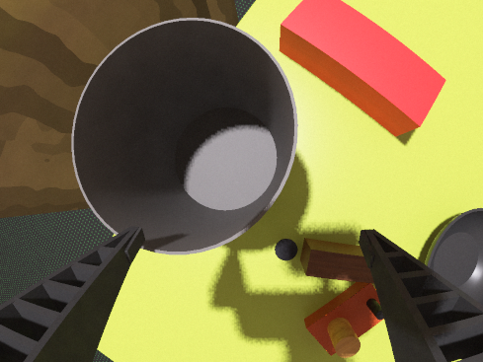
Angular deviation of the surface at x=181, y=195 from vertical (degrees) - 5 deg
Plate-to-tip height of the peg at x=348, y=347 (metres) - 0.039 meters
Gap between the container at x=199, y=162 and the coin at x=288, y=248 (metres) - 0.043 meters
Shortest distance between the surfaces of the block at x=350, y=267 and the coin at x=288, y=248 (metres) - 0.004 meters
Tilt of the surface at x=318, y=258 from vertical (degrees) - 90 deg
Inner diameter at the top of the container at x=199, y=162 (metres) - 0.109 meters
